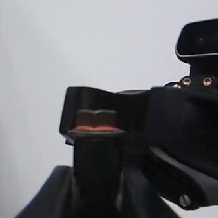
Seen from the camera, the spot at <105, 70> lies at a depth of 28.1 inches.
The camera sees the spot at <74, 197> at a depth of 4.2 inches.
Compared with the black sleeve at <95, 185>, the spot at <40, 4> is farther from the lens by 26.5 inches.
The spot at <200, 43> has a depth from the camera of 8.8 inches.
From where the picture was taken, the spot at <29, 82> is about 31.7 inches away.
